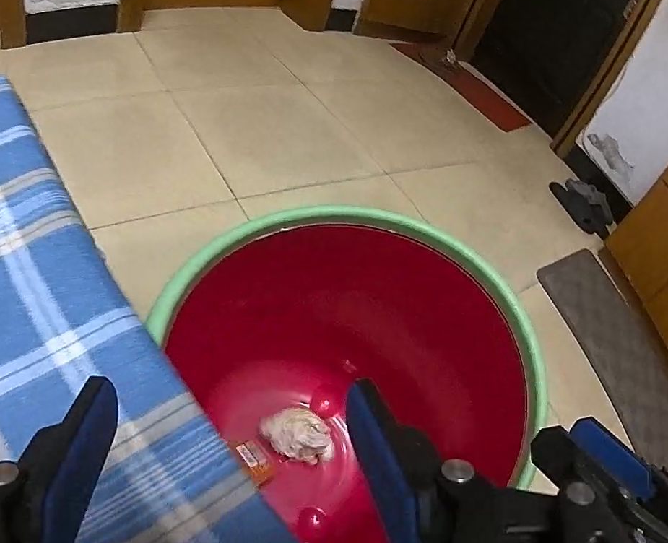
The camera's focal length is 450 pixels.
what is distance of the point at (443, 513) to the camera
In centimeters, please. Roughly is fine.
about 7 cm
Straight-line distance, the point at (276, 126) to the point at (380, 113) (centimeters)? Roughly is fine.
about 47 cm
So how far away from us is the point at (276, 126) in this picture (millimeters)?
about 1269 mm
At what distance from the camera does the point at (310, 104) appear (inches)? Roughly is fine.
about 56 in
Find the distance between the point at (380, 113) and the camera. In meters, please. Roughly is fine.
about 1.55 m
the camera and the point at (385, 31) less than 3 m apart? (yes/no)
yes
